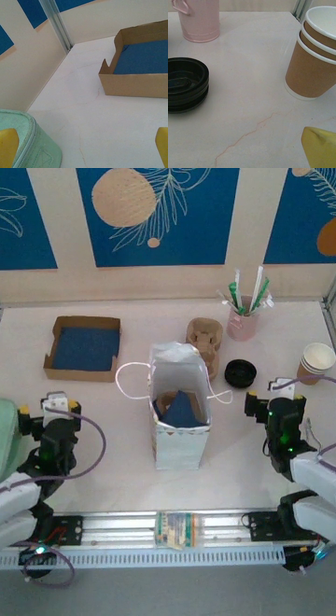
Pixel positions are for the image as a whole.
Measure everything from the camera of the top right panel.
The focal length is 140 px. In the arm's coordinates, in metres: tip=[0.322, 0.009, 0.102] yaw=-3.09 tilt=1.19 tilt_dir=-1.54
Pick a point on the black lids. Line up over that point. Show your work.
Black lids: at (174, 85)
Going straight down, the gripper lands at: (229, 163)
Gap right in the picture ≈ -0.083 m
Gap up in the picture ≈ 0.091 m
Picture right, in the arm's axes = (cos(yaw), sin(yaw)) = (cos(-3.09), sin(-3.09)) = (-0.999, -0.052)
Picture up, in the arm's axes = (-sin(yaw), cos(yaw)) = (0.052, -0.999)
Move = gap right · picture right + gap up · picture up = -0.083 · (-0.999, -0.052) + 0.091 · (0.052, -0.999) = (0.088, -0.087) m
New position = tip + move = (0.322, 0.009) + (0.088, -0.087) = (0.410, -0.078) m
Length of the move = √(0.088² + (-0.087)²) = 0.124 m
Lined up already (within 0.02 m)? 0.124 ≥ 0.02, so no
